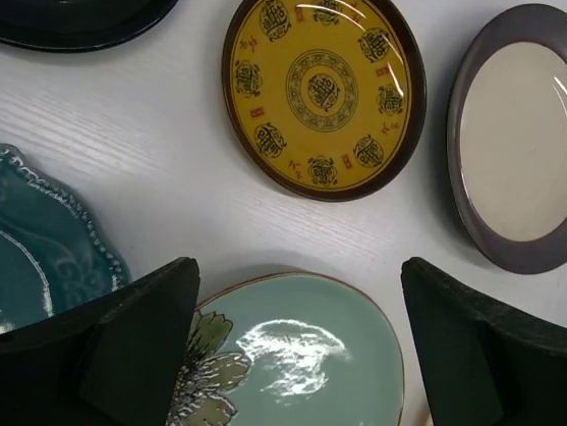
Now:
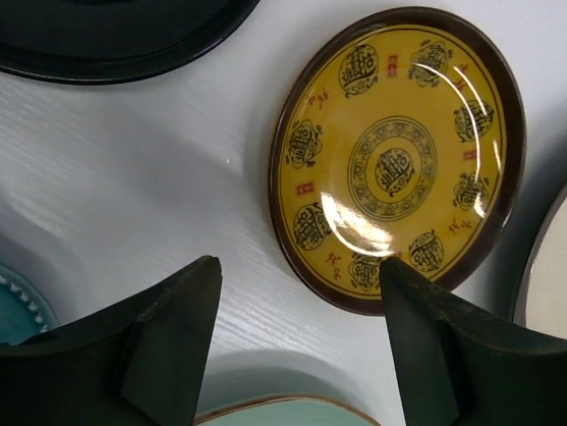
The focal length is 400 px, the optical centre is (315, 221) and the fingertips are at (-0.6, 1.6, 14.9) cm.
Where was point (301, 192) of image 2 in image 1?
[255, 115]
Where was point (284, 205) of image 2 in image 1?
[244, 125]
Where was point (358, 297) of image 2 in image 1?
[321, 190]
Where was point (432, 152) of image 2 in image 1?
[349, 73]
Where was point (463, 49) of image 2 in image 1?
out of view
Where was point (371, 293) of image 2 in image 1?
[330, 187]
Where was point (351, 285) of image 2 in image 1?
[313, 183]
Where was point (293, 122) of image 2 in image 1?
[235, 62]
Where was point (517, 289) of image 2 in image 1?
[448, 173]
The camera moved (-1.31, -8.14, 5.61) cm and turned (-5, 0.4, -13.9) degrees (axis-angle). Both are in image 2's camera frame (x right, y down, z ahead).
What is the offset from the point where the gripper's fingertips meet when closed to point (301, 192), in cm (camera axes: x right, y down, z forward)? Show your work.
In image 1: (255, 115)
Lens distortion: small
With the camera's turn undone = (255, 115) rotated by (5, -0.4, 13.9) degrees = (283, 65)
Parallax in y = 65 - 192 = -127 px
Pixels from centre = 65 - 221 = -156 px
Depth = (focal length * move down - pixels from centre * move ahead) / parallax = (400 * (-8.14) - (-156) * 5.61) / (-127) = (-3256 - (-875.16)) / (-127) = -2380.84 / (-127) = 18.7 cm
Right of the camera = (x - centre x) * depth / focal length = (301 - 315) * 18.7 / 400 = -0.7 cm
Down from the camera = (y - centre y) * depth / focal length = (192 - 221) * 18.7 / 400 = -1.4 cm
From the fingertips = (right, down, depth) - fingertips = (-0.7, -1.4, 18.7) - (-0.6, 1.6, 14.9) = (-0.1, -3.0, 3.8) cm
Would closing now pinch that exact spot? no
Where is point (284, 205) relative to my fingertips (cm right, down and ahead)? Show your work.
In image 1: (244, 125)
Lens distortion: small
With the camera's turn undone = (244, 125) rotated by (5, -0.4, 13.9) degrees = (269, 72)
Parallax in y = 72 - 205 = -133 px
Pixels from centre = 72 - 221 = -149 px
Depth = (focal length * move down - pixels from centre * move ahead) / parallax = (400 * (-8.14) - (-149) * 5.61) / (-133) = (-3256 - (-835.89)) / (-133) = -2420.11 / (-133) = 18.2 cm
Right of the camera = (x - centre x) * depth / focal length = (284 - 315) * 18.2 / 400 = -1.4 cm
Down from the camera = (y - centre y) * depth / focal length = (205 - 221) * 18.2 / 400 = -0.7 cm
From the fingertips = (right, down, depth) - fingertips = (-1.4, -0.7, 18.2) - (-0.6, 1.6, 14.9) = (-0.8, -2.3, 3.3) cm
Would closing now pinch that exact spot? no
